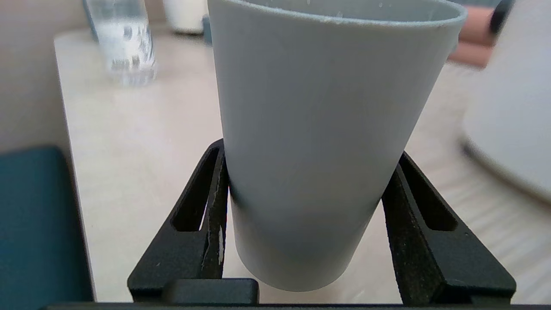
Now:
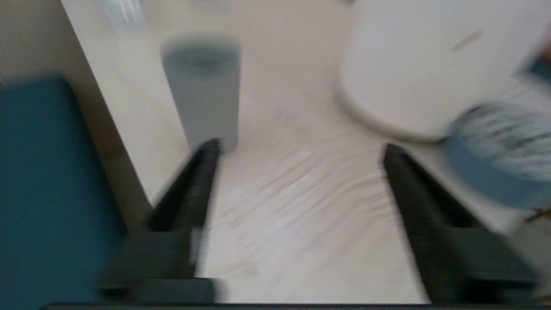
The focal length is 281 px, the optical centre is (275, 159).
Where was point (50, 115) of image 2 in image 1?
[28, 195]
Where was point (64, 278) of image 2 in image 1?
out of view
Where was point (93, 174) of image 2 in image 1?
[68, 280]
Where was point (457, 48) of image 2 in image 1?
out of view
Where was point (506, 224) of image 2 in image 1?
out of view
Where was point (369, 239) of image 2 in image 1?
out of view
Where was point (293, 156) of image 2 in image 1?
hidden
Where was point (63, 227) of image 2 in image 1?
out of view
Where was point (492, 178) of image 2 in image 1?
out of view
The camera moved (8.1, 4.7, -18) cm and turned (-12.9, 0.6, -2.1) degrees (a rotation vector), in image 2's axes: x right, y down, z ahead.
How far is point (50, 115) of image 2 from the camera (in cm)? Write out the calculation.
Match in image 1: (28, 195)
Lens distortion: small
Without the rotation = (28, 195) rotated by (12.9, -0.6, 2.1) degrees = (23, 122)
Disparity in x = 23 - 50 = -27 px
Pixels from centre = 23 - 275 = -252 px
Depth = (focal length * move right - pixels from centre * move ahead) / disparity = (281 * 8.1 - (-252) * (-18)) / (-27) = (2276.1 - 4536) / (-27) = -2259.9 / (-27) = 83.7 cm
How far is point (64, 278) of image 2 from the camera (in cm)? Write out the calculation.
Match in image 1: out of view, so can't triangulate
Estimated depth ~ 51.4 cm
